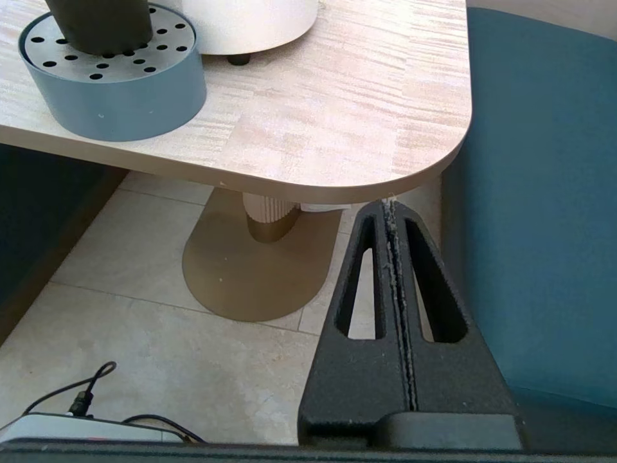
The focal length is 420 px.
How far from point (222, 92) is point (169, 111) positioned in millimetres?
63

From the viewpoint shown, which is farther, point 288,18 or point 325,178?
point 288,18

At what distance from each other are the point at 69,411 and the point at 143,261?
14.80 inches

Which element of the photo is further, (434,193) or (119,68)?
(434,193)

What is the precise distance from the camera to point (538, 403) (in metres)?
0.538

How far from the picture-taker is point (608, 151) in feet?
2.629

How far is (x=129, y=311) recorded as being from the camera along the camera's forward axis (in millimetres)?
1024

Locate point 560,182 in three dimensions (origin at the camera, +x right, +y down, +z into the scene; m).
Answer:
(0.479, -0.094, 0.743)

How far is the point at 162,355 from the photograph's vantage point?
96.3 centimetres

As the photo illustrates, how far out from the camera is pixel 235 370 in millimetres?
945

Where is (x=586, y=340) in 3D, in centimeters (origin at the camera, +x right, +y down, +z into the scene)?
(39.9, 15.7, 55.3)

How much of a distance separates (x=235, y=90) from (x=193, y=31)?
0.180 ft

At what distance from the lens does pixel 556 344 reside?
0.549 metres

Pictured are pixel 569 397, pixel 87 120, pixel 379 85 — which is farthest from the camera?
pixel 569 397

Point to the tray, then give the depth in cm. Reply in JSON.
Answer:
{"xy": [128, 103], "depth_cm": 29.1}

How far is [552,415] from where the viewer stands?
556 mm

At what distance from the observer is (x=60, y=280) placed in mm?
1074

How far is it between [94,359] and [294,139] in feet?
2.826
